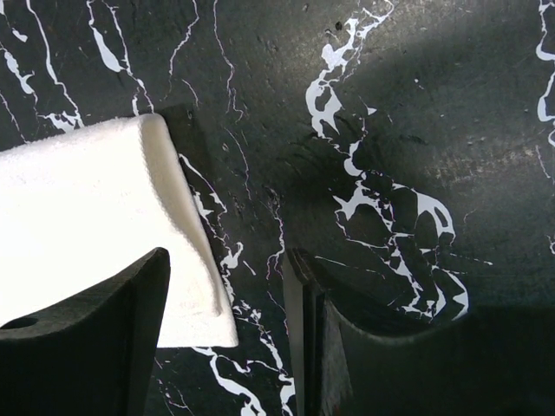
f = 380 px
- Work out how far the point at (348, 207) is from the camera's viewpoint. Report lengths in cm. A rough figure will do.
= 20
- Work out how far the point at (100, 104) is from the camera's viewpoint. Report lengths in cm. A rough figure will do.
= 22
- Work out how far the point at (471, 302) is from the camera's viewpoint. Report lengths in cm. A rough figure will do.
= 20
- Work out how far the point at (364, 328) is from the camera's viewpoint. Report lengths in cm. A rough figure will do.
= 7
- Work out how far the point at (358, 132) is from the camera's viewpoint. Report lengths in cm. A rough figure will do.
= 18
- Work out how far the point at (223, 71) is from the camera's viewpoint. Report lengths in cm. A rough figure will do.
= 19
